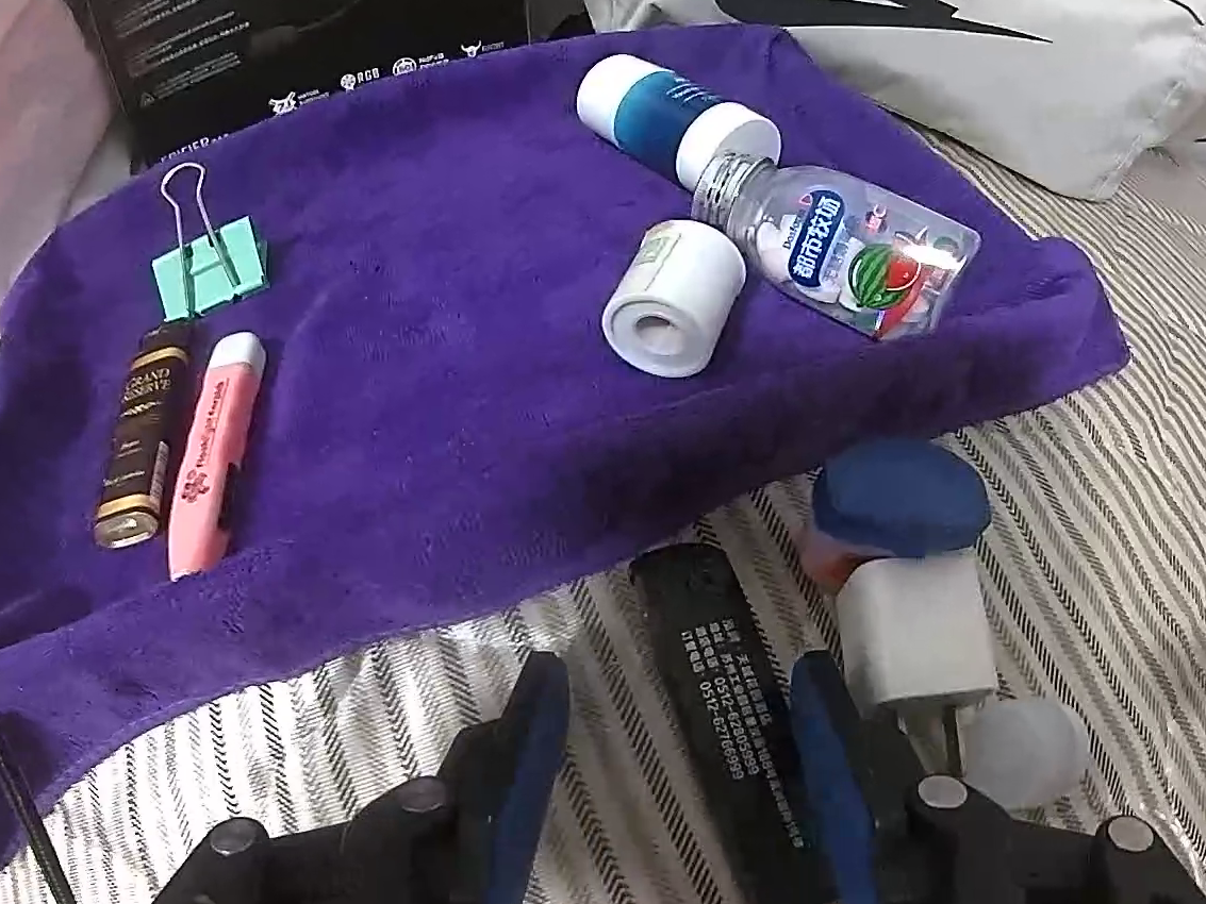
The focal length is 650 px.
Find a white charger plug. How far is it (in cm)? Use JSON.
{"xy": [917, 628], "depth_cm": 11.6}
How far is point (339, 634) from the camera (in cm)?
11.8
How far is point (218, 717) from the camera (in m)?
0.119
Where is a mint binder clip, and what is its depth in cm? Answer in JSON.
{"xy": [211, 266], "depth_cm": 16.9}
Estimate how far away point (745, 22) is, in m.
0.235
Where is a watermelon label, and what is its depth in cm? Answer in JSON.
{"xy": [847, 261], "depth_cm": 16.3}
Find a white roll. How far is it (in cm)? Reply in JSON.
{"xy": [674, 298], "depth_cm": 14.6}
